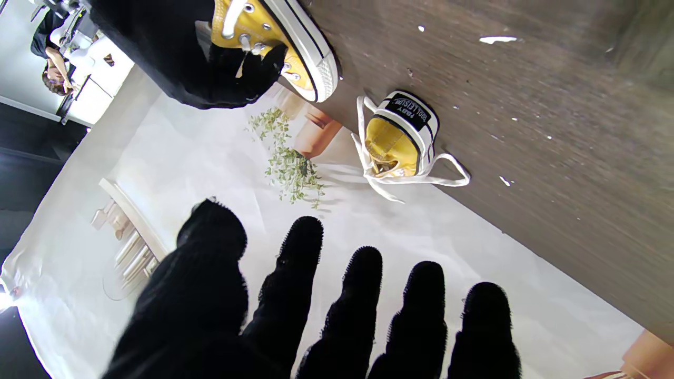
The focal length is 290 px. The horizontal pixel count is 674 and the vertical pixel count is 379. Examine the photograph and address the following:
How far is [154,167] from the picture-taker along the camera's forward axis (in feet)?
2.551

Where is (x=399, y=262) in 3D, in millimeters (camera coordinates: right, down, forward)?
(139, 110, 542)

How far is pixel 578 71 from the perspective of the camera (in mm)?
136

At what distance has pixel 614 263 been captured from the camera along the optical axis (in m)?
0.302

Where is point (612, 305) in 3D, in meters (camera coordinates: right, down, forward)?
(0.438, 0.153, 0.431)

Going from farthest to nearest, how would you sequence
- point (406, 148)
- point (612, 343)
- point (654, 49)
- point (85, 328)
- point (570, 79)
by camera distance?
point (85, 328) → point (612, 343) → point (406, 148) → point (570, 79) → point (654, 49)

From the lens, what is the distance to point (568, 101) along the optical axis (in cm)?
15.7

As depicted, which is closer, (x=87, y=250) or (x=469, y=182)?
(x=469, y=182)

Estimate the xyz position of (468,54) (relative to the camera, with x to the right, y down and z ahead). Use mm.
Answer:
(90, -95, 180)

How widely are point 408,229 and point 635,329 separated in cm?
36.6

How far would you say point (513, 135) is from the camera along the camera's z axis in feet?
0.737

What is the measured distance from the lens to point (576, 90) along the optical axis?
0.147 meters

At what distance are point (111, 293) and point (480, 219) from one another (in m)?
0.907

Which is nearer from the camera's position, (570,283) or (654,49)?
(654,49)

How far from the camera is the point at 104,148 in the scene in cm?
83.2

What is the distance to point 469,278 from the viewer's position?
502 mm

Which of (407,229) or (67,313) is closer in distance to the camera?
(407,229)

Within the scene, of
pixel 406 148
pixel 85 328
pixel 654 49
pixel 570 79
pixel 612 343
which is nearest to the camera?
pixel 654 49

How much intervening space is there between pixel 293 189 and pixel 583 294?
55.0cm

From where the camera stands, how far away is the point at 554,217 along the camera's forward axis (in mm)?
306

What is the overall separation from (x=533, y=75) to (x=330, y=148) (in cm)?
48.6

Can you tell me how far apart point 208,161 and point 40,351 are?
2.509ft

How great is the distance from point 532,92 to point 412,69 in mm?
99
